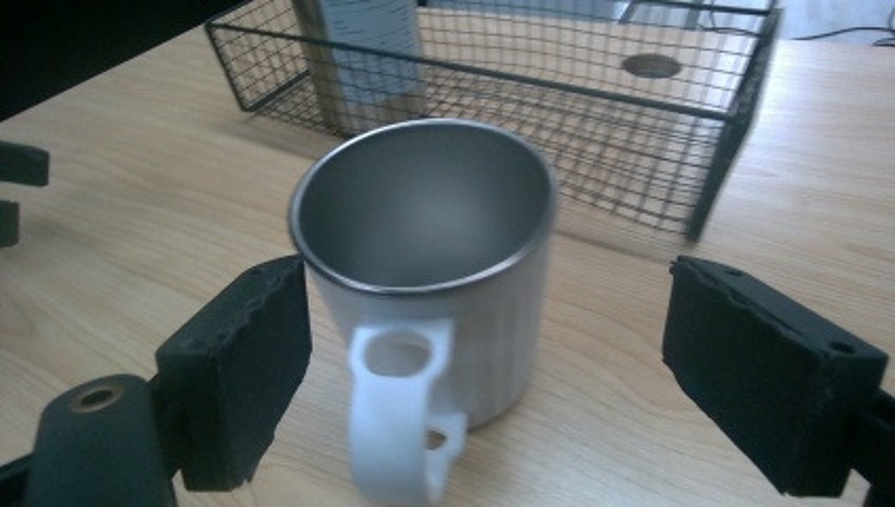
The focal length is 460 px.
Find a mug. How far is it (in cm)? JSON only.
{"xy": [433, 243], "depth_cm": 20.6}
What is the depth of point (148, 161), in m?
0.37
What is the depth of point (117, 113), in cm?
43.8
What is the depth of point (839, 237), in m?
0.25
